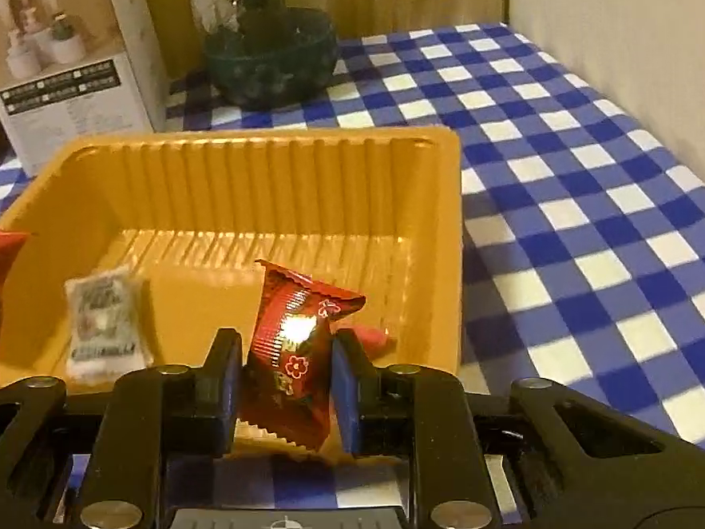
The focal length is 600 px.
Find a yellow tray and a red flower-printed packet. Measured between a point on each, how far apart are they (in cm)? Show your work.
Yellow tray: at (359, 212), depth ~ 37.7 cm
Red flower-printed packet: at (284, 388), depth ~ 13.6 cm
Difference in the image plane ~ 5.9 cm
Depth difference = 37.7 - 13.6 = 24.1 cm
Total distance = sqrt(difference in the image plane**2 + depth difference**2) = sqrt(5.9**2 + 24.1**2) = 24.8 cm
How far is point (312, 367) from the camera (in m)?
0.136
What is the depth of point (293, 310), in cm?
14.5
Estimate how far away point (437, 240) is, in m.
0.273
